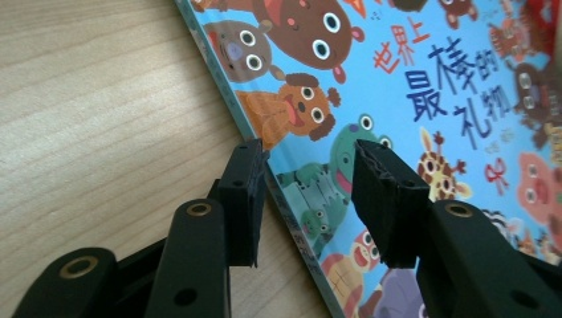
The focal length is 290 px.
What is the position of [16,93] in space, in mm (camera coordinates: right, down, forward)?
(-84, -21, 90)

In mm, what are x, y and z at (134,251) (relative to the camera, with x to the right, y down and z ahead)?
(-51, 32, 99)

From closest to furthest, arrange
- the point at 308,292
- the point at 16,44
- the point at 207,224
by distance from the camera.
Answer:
the point at 207,224, the point at 16,44, the point at 308,292

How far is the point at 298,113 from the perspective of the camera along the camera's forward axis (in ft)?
0.408

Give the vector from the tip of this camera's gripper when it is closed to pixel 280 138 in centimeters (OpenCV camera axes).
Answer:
(-1.0, -1.0, 0.4)

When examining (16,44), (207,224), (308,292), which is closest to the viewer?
(207,224)

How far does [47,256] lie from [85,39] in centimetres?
7.4

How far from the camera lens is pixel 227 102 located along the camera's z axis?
11.3cm

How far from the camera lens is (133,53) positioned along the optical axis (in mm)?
108

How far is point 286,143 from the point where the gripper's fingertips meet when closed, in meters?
0.012

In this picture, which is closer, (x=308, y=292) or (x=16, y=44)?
(x=16, y=44)

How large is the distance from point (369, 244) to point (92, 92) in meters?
0.127

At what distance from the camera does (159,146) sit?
0.108 meters

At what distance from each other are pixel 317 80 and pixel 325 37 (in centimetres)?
2.4

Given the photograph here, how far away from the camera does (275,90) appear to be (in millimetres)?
119

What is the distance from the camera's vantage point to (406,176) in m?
0.078

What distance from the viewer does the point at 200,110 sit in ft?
0.384

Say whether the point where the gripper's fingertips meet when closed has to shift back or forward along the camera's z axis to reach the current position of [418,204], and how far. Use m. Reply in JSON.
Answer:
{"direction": "back", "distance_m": 0.038}

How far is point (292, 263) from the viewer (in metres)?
0.127

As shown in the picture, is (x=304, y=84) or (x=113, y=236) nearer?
(x=113, y=236)

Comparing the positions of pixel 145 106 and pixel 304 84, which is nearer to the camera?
pixel 145 106

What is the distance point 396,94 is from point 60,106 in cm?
15.5

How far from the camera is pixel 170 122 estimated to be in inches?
4.37

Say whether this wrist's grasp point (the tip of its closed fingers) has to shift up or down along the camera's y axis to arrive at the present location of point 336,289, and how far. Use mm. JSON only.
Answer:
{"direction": "down", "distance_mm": 50}

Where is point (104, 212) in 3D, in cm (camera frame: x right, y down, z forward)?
(-6.0, 1.8, 9.7)

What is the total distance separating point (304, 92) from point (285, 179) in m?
0.042
